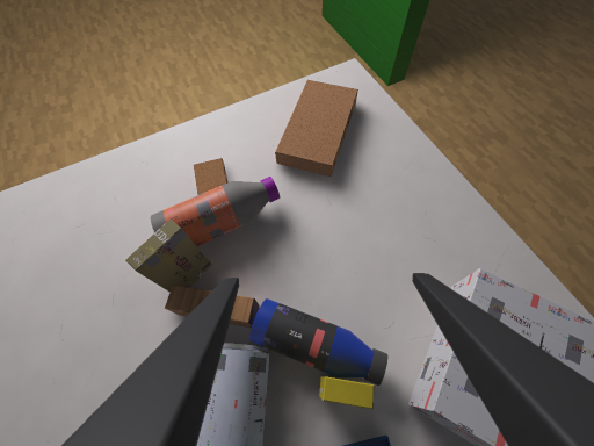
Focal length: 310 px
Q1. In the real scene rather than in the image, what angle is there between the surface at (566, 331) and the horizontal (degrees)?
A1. 0

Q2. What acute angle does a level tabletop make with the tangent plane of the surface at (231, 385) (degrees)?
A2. 20

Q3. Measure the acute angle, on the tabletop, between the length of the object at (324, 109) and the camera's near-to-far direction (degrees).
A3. 22

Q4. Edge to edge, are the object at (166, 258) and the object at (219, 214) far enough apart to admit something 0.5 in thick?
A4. nope

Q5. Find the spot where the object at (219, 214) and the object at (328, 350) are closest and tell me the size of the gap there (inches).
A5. 3.7

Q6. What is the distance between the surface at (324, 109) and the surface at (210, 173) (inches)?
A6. 7.3

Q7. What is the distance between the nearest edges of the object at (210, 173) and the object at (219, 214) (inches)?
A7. 0.4

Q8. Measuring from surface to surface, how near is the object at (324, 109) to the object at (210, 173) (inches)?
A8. 2.8

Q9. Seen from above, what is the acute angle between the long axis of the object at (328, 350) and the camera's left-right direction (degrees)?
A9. 21

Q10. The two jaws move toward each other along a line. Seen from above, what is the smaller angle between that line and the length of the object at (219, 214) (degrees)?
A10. 25

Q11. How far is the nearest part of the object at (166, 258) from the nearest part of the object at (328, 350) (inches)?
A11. 3.4

